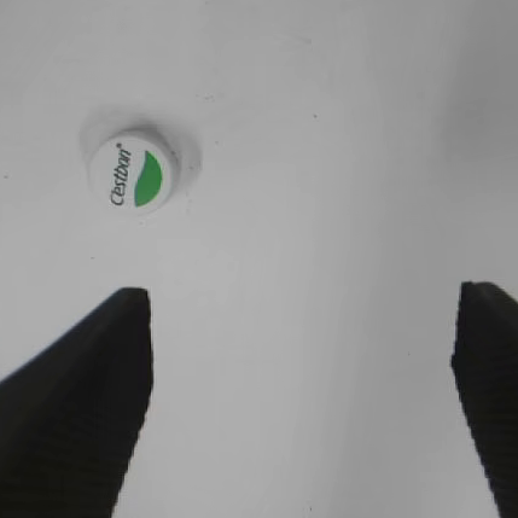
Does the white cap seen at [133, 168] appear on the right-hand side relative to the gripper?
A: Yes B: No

B: No

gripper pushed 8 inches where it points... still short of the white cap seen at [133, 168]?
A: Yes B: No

B: No

